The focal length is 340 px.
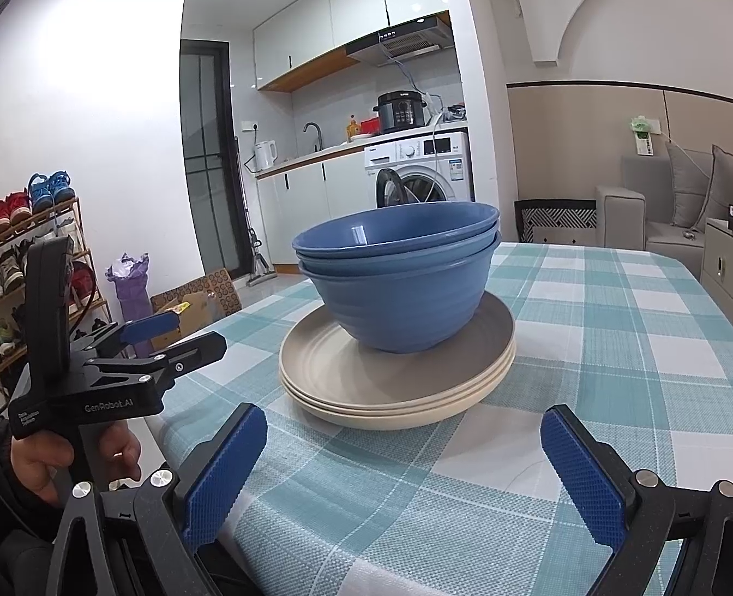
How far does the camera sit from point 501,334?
24.7 centimetres

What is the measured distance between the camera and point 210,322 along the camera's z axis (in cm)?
141.9

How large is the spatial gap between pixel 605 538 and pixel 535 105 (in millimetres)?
2245

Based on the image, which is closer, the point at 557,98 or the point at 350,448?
the point at 350,448

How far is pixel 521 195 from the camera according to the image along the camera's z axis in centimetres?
192.5

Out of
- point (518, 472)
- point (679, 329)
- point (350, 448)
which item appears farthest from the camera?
point (679, 329)

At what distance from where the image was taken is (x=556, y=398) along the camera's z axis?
0.206 metres

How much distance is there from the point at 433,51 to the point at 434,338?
2469 millimetres

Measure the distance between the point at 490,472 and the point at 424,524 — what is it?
5.0 centimetres

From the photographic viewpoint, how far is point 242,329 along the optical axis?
44.0cm

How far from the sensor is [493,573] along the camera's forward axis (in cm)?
10.1

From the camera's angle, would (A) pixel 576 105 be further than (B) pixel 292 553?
Yes

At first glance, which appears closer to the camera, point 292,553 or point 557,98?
point 292,553

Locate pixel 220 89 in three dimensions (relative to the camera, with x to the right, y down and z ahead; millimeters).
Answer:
(-1258, -1721, 2185)

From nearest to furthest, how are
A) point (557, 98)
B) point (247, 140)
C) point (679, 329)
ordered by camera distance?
point (679, 329) < point (557, 98) < point (247, 140)

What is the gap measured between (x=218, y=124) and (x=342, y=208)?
4.411 feet

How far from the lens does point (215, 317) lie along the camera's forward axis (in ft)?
5.136

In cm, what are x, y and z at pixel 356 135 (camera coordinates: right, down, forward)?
(-10.2, -123.4, 234.0)

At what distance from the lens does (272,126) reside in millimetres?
2634

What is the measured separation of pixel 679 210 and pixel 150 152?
8.974ft

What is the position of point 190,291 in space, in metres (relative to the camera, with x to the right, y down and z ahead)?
(-0.926, -0.042, 1.578)

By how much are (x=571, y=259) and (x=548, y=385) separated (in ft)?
1.319

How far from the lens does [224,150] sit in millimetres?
2358
